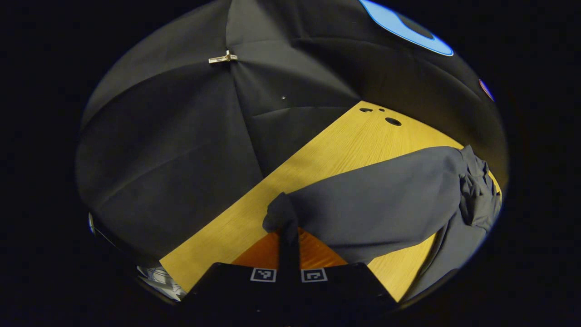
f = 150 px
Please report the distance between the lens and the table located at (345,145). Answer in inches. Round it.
11 in
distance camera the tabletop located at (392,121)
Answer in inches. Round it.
13 in
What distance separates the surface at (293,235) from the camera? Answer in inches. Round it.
5 in
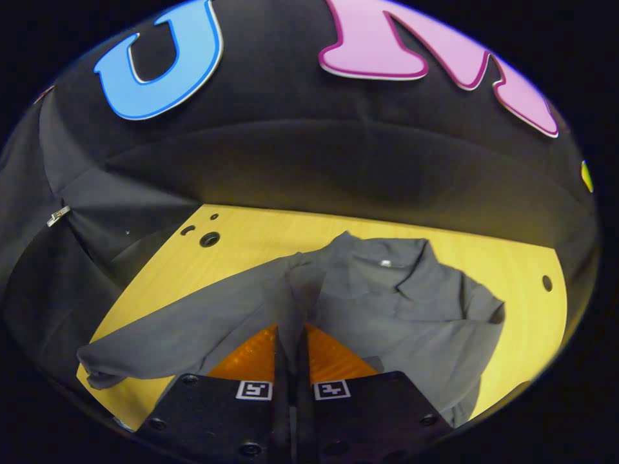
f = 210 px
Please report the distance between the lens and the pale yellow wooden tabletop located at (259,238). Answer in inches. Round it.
18 in
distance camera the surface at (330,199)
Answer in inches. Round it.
16 in
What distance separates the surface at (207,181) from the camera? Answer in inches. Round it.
17 in
